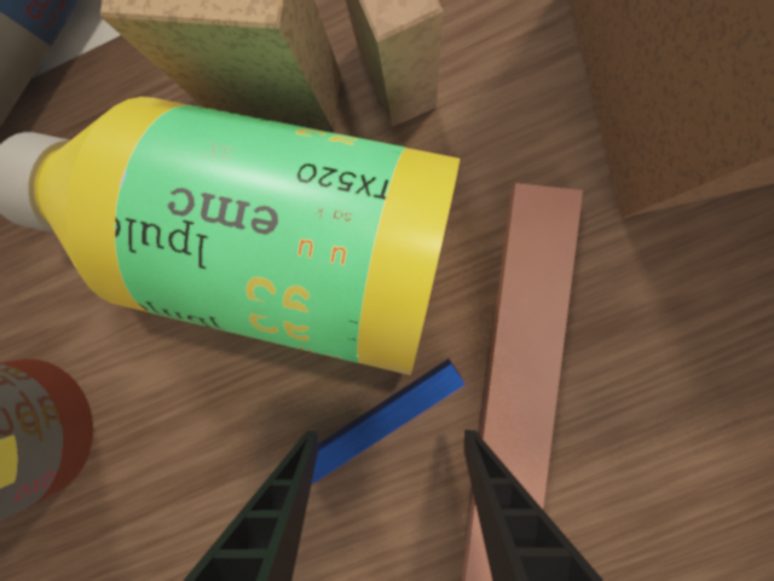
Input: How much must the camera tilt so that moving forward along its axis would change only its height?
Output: ~5°
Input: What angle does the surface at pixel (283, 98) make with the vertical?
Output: ~0°
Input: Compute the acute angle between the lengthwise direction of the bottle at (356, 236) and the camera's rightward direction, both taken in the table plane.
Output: ~13°
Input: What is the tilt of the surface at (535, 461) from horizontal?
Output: ~0°
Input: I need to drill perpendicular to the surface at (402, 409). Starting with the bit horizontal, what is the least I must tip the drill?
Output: ~90°
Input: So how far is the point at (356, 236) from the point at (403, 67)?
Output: ~2.3 inches
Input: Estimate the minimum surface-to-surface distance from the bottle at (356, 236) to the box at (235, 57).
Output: ~0.3 inches
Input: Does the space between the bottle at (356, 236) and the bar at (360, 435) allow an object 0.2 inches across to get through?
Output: Yes
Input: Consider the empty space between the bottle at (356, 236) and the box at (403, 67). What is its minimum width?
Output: ~0.7 inches
